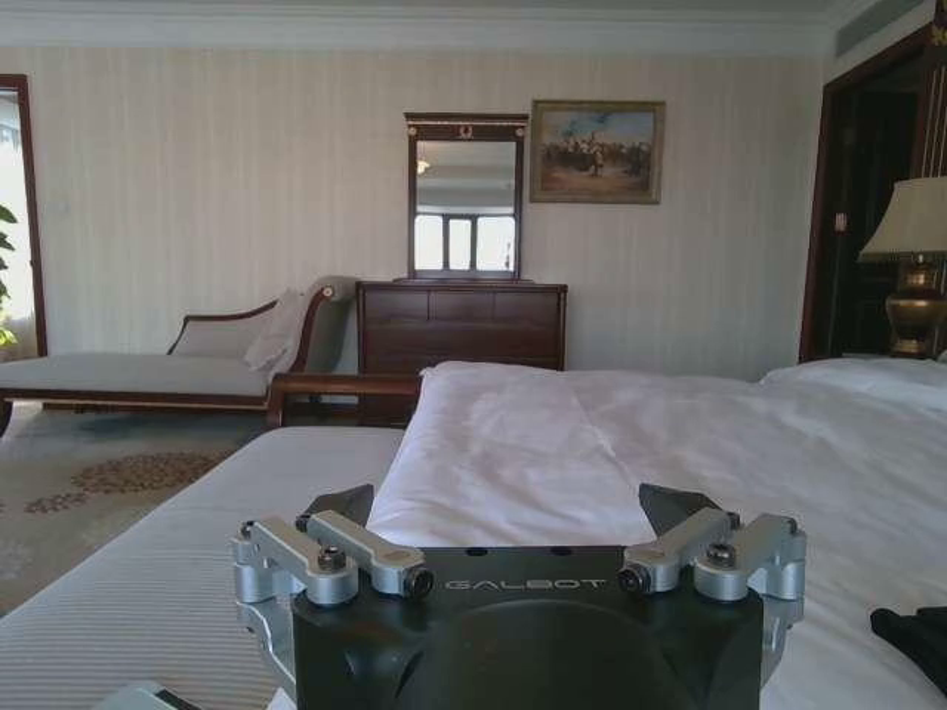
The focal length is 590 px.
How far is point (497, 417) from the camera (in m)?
1.086
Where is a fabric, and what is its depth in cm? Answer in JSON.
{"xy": [518, 454], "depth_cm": 84.9}
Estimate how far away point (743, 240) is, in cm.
362.3
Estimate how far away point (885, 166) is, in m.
3.332
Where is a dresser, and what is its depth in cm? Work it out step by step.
Location: (416, 324)
Opposite edges: (358, 326), (564, 326)
Span in the image = 564 - 358 = 206 px
True span ≈ 113.7 cm
Distance from the camera = focal length · true span / span in the image = 590 · 113.7 / 206 = 325.6 cm
